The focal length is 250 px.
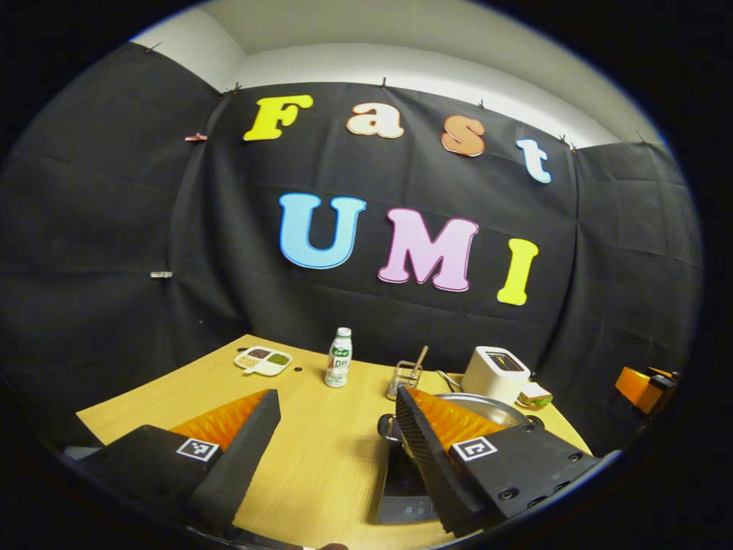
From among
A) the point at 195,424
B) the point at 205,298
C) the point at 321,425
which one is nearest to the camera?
the point at 195,424

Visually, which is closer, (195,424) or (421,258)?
(195,424)

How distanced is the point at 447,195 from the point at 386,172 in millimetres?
263

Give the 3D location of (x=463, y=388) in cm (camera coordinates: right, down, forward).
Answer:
(33.1, 41.6, 68.2)

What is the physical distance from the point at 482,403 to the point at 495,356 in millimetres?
253

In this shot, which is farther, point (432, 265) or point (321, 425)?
point (432, 265)

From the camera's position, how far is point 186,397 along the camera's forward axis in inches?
15.61

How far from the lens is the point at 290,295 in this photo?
2.910ft

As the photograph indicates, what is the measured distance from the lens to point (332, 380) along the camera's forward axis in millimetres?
630

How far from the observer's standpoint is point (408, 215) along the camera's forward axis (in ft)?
2.94

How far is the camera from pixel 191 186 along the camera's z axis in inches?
33.47

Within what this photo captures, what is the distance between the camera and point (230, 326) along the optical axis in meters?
0.87

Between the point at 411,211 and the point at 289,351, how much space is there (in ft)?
2.46

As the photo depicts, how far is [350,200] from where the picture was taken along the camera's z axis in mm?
889

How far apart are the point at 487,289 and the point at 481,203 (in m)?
0.40

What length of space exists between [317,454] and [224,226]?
95.3 cm

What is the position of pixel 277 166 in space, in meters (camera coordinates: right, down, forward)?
(-0.355, -0.516, 0.877)

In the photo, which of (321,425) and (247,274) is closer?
(321,425)

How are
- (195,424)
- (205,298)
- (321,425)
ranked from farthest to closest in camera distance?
1. (205,298)
2. (321,425)
3. (195,424)

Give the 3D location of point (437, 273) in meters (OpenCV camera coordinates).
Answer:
(0.273, -0.009, 0.904)

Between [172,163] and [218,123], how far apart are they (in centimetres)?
35.9

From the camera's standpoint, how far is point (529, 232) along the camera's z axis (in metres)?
0.92

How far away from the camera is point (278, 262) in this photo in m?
0.88
